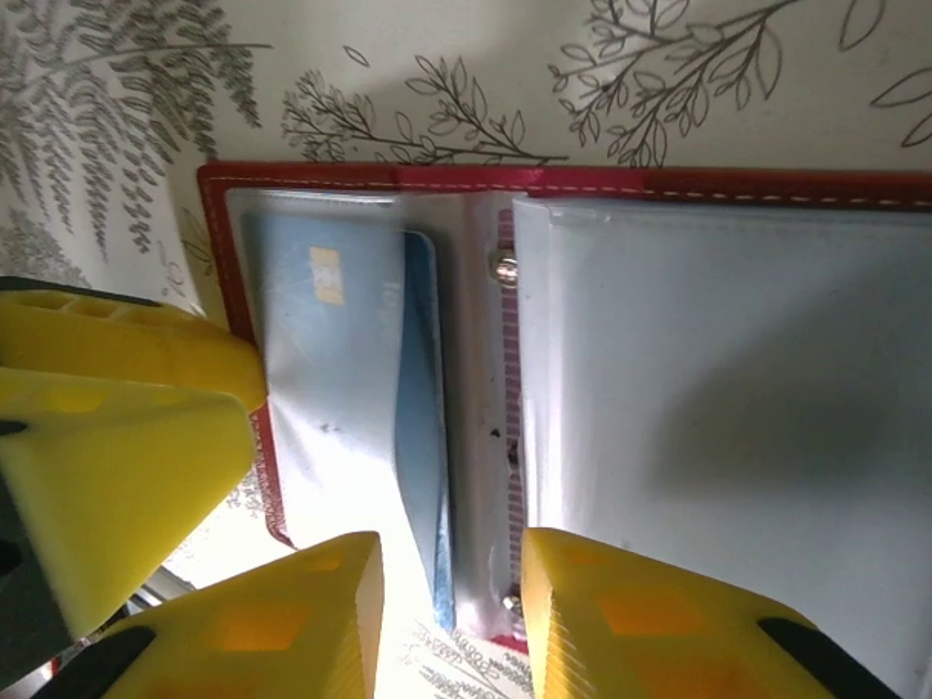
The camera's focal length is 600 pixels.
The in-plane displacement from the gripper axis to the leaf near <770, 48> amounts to 4 centimetres right and 7 centimetres up.
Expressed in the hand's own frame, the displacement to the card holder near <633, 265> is 3 centimetres right, 4 centimetres up and 1 centimetre forward.
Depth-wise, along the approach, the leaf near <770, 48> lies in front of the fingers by 1 centimetre.
